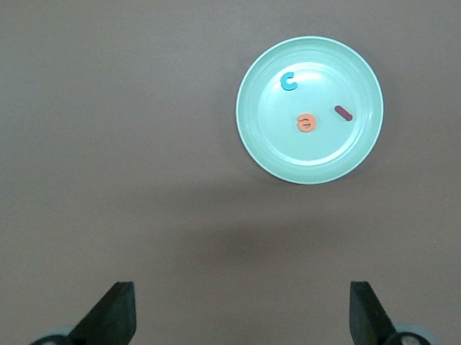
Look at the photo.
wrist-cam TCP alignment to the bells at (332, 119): Can't see any bells.
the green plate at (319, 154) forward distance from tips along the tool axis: 35 cm.
